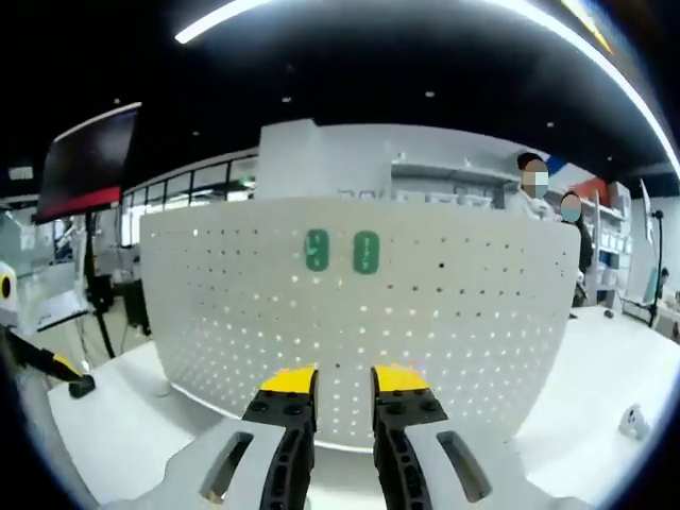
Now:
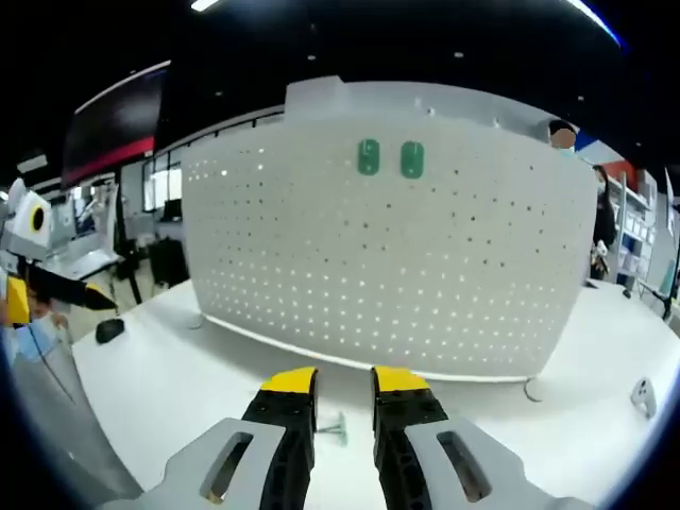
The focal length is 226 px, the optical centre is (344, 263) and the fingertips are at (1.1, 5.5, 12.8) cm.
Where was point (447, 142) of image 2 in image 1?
[406, 225]
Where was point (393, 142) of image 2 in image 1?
[345, 233]
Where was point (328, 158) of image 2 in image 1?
[278, 248]
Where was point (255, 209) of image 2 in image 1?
[213, 288]
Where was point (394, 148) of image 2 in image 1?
[346, 239]
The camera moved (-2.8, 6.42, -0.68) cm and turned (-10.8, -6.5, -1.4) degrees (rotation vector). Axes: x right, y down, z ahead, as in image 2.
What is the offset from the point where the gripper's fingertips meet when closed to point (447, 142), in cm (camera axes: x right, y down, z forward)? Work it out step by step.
Same point in image 1: (406, 225)
Lens distortion: too large to triangulate
Depth by eye ≈ 21.1 cm
Right of the camera ≈ 11.8 cm
Down from the camera ≈ -13.7 cm
From the fingertips = (right, down, depth) - fingertips = (11.8, -13.7, 21.1) - (1.1, 5.5, 12.8) = (10.7, -19.2, 8.3) cm
Is that point where the fingertips would close? no
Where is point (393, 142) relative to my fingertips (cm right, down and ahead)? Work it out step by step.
Same point in image 1: (345, 233)
Lens distortion: too large to triangulate
Depth by eye ≈ 22.9 cm
Right of the camera ≈ 5.7 cm
Down from the camera ≈ -13.8 cm
From the fingertips = (right, down, depth) - fingertips = (5.7, -13.8, 22.9) - (1.1, 5.5, 12.8) = (4.6, -19.3, 10.1) cm
Is that point where the fingertips would close? no
